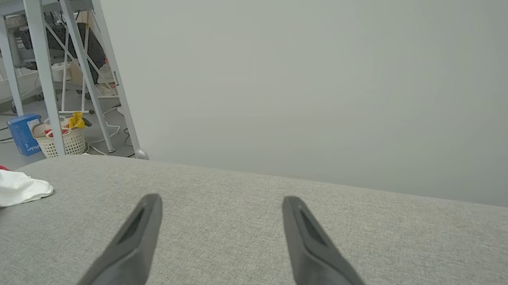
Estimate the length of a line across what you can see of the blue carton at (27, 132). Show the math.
Real span: about 20.9 cm
Edges: (22, 115), (34, 152)
Span in the image = sqrt((34 - 22)^2 + (152 - 115)^2) = 39 px
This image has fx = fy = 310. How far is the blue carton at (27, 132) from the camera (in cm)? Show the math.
Depth = focal length * real span / span in the image = 310 * 20.9 / 39 = 166.1 cm
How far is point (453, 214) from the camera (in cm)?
28.3
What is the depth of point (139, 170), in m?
0.453
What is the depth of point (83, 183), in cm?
42.9
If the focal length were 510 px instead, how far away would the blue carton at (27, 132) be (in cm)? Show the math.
Depth = focal length * real span / span in the image = 510 * 20.9 / 39 = 273.3 cm
